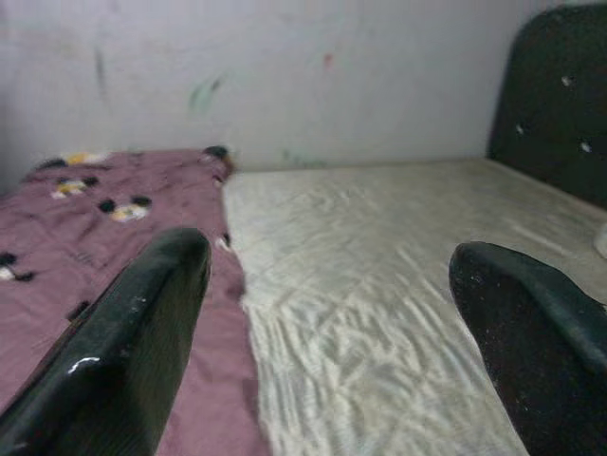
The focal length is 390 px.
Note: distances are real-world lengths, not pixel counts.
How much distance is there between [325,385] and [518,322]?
52.9cm

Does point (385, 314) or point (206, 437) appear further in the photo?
point (385, 314)

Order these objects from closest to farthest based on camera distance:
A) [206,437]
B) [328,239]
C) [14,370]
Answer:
1. [206,437]
2. [14,370]
3. [328,239]

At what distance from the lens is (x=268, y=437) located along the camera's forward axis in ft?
1.596

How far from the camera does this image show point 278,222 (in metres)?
1.006

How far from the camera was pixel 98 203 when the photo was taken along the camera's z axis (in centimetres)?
99.2

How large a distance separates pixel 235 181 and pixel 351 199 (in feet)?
1.268

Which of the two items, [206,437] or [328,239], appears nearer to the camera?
[206,437]

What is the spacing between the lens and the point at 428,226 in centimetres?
101.2

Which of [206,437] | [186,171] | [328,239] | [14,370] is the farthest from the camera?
[186,171]

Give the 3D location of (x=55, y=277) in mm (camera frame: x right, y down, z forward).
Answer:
(-484, 97, 745)

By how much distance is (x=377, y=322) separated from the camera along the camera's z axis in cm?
68.0

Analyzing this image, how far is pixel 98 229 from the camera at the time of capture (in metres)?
0.899

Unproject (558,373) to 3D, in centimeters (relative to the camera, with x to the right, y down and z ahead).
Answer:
(4.2, 2.4, 6.3)

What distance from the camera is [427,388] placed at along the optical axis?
1.823ft

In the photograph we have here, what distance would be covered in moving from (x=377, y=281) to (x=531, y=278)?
2.389 feet

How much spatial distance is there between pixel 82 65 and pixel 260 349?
1.012 metres

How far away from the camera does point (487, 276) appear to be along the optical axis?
0.085m

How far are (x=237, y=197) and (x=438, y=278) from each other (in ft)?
2.059

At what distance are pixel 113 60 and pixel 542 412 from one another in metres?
1.333

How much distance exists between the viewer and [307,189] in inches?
48.01

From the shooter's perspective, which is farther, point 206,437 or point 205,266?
point 206,437

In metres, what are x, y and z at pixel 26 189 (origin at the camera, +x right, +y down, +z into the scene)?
(-0.768, -0.107, 1.057)
